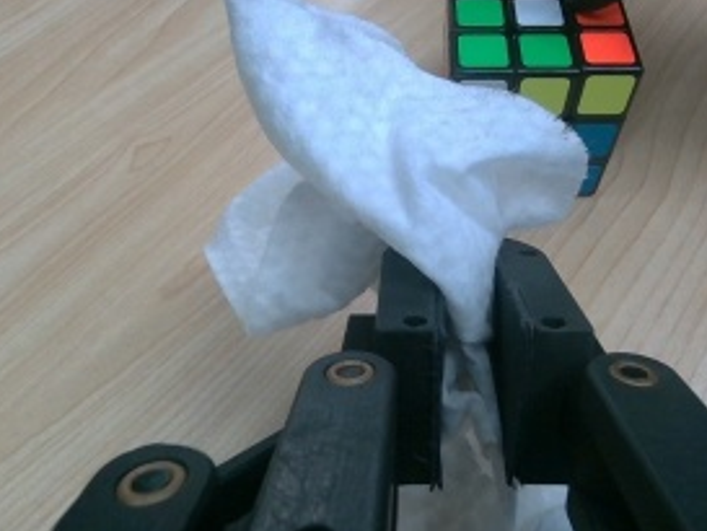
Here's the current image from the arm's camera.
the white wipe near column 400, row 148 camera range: 8.8cm
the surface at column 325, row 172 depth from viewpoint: 8.9cm
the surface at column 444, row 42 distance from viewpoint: 25.4cm
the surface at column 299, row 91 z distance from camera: 8.9cm
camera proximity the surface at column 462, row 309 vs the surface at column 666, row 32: the surface at column 462, row 309
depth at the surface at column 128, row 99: 25.3cm
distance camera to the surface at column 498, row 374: 8.8cm
